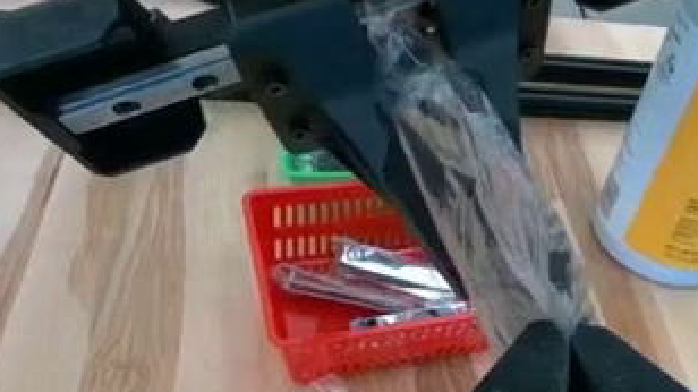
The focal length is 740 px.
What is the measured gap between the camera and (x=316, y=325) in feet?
1.473

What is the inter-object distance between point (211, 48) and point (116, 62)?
0.022m

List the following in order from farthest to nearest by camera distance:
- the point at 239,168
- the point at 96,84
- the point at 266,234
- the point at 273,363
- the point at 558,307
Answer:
the point at 239,168 > the point at 266,234 > the point at 273,363 > the point at 96,84 > the point at 558,307

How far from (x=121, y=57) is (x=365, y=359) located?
26.7cm

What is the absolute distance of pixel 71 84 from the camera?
0.188 meters

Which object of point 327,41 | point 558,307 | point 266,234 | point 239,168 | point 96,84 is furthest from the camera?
point 239,168

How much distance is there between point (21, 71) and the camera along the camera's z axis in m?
0.175

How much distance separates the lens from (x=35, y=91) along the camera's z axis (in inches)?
7.22

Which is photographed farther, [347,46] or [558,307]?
[347,46]

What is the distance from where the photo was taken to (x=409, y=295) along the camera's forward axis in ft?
1.502

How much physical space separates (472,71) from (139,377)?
312mm

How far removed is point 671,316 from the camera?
47.0 centimetres

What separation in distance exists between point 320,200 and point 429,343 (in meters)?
0.112

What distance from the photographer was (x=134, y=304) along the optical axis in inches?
18.01

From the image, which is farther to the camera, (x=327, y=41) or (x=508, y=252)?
(x=327, y=41)

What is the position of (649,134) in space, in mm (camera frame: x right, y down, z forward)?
(191, -40, 445)

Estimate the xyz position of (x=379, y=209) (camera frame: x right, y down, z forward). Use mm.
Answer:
(21, 9, 475)

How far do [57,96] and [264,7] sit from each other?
0.054m

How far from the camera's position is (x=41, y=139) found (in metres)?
0.558

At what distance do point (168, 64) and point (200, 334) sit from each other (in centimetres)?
27.6

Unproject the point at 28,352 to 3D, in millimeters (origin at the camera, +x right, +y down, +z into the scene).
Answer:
(-168, 85, 429)

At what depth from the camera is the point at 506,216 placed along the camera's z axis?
0.123m

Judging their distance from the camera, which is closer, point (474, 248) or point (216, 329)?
point (474, 248)
